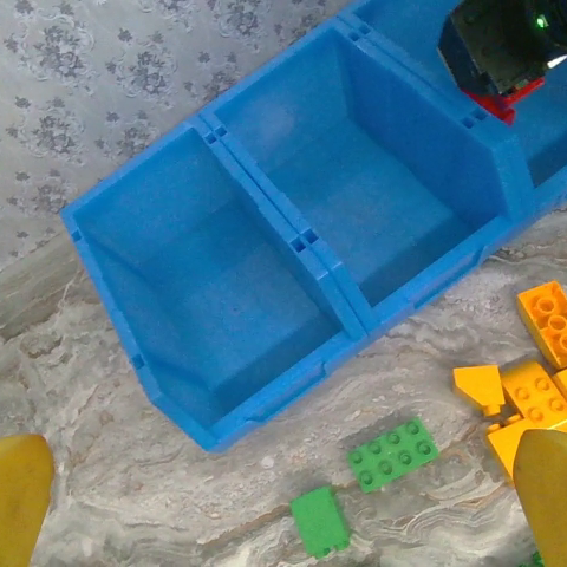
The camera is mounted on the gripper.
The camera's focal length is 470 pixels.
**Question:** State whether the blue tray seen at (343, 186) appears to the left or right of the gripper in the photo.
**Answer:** right

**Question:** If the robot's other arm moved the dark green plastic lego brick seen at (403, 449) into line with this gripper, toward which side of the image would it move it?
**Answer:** left

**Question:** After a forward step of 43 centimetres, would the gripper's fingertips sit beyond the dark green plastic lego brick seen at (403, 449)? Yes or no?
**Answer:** yes

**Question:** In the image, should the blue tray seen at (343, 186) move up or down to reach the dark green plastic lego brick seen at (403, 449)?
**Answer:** down

